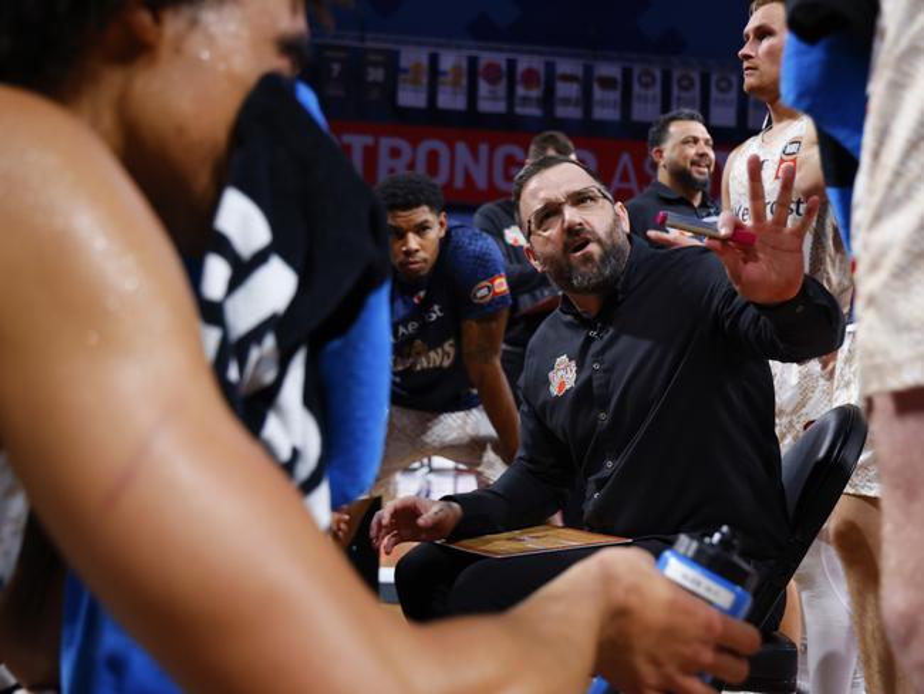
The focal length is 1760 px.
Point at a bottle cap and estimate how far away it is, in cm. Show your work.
Location: (720, 556)
Opposite edges: (681, 535), (756, 579)
Size in the image = √((756 - 681)² + (579 - 535)²) = 87 px
Physical size ≈ 7.3 cm
Depth = focal length · physical size / size in the image = 1760 · 7.3 / 87 = 147.7 cm
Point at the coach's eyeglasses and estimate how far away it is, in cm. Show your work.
Location: (556, 209)
Opposite edges: (526, 228), (606, 191)
Size in the image = √((606 - 526)² + (228 - 191)²) = 88 px
Physical size ≈ 13.5 cm
Depth = focal length · physical size / size in the image = 1760 · 13.5 / 88 = 270.0 cm
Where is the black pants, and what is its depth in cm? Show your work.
Location: (492, 579)
Opposite edges: (395, 579), (785, 596)
Size in the image = √((785 - 395)² + (596 - 579)²) = 390 px
Physical size ≈ 52.3 cm
Depth = focal length · physical size / size in the image = 1760 · 52.3 / 390 = 236.0 cm
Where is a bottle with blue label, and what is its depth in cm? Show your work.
Location: (712, 570)
Opposite edges: (674, 545), (749, 596)
Size in the image = √((749 - 674)² + (596 - 545)²) = 91 px
Physical size ≈ 7.5 cm
Depth = focal length · physical size / size in the image = 1760 · 7.5 / 91 = 145.1 cm
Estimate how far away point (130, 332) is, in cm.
126.3
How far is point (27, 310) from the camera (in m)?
1.26
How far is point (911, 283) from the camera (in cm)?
141.8
